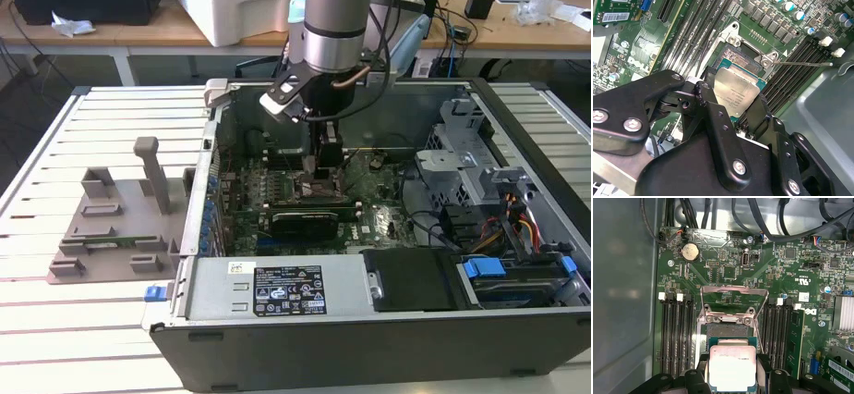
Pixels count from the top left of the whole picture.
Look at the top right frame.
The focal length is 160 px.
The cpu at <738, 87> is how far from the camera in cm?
~14.5 centimeters
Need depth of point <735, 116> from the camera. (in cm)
~16.2 centimeters
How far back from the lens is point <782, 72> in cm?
~19.5 centimeters
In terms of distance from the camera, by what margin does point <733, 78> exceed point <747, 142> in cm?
~5.2 centimeters
